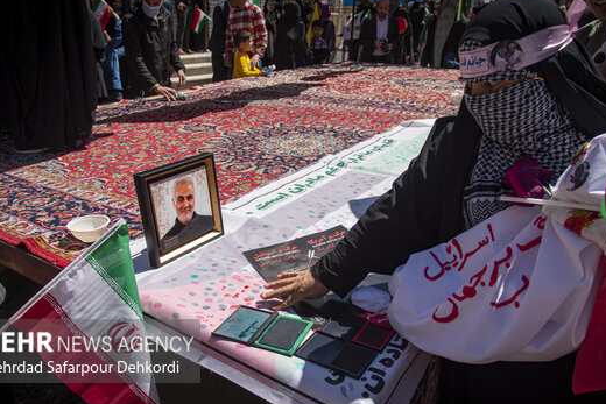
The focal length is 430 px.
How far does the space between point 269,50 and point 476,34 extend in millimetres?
8307

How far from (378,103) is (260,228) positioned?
10.5 ft

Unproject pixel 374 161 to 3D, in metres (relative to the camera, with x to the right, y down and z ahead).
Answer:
(0.46, -0.26, 2.79)

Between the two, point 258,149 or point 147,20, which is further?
point 147,20

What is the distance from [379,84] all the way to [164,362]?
15.8ft

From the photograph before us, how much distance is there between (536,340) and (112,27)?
244 inches

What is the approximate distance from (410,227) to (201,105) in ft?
11.8

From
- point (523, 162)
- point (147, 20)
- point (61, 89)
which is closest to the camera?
point (523, 162)

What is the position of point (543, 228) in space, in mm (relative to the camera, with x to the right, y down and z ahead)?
(557, 62, 1003)

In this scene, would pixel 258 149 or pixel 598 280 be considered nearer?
pixel 598 280

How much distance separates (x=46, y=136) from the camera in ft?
9.72

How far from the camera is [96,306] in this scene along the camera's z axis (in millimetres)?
1030

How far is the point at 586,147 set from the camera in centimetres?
92

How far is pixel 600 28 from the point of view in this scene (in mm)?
2398

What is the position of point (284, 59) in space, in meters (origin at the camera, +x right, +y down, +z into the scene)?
(-0.35, -2.73, 8.39)

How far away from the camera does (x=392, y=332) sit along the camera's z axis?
1.18m

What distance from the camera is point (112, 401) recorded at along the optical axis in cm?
104

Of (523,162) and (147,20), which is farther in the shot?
(147,20)

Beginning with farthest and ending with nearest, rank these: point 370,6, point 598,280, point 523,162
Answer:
point 370,6
point 523,162
point 598,280

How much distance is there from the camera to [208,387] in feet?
6.78

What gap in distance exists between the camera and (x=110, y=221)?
1.78 meters

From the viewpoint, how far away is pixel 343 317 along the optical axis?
124 cm

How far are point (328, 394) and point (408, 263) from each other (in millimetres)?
414
